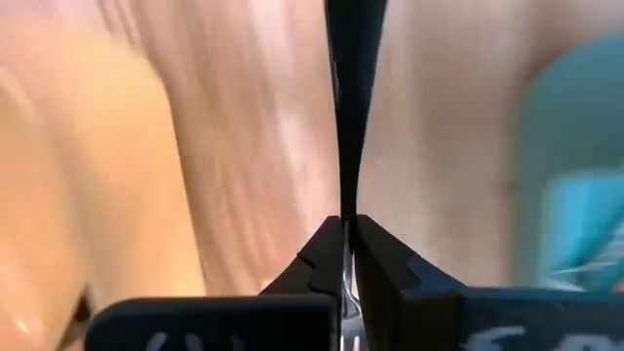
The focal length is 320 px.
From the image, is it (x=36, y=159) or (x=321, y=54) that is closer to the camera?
(x=321, y=54)

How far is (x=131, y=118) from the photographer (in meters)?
0.14

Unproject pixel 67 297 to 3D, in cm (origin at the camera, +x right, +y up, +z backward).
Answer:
(-14.5, -7.0, -18.2)

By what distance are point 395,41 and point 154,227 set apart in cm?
14.3

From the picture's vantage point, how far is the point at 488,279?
169mm

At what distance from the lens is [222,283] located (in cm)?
17.6

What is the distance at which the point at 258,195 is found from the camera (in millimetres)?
153

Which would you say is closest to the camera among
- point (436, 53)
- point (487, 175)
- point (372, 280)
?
point (372, 280)

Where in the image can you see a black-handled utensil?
(345, 108)

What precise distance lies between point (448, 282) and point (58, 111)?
166mm

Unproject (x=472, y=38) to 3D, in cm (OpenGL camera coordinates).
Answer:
(6.0, 5.4, -12.2)

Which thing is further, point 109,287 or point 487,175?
point 109,287

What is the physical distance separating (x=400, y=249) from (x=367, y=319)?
22 mm

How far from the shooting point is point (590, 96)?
0.417 feet

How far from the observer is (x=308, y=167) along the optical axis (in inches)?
5.75

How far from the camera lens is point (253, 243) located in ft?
0.54

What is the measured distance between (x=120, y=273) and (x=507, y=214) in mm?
202

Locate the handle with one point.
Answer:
(344, 199)

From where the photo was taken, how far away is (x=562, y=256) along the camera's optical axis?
0.519 ft
